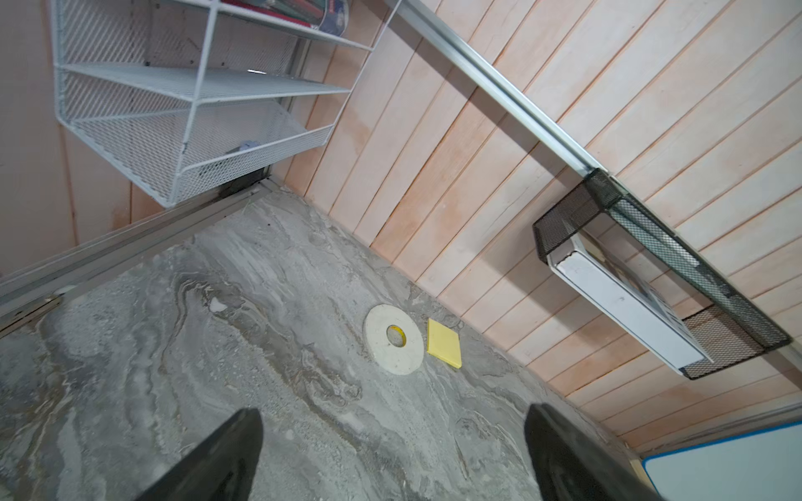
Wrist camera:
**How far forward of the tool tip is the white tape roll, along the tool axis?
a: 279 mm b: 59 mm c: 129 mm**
a

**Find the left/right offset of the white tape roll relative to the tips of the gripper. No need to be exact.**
Right 9 mm.

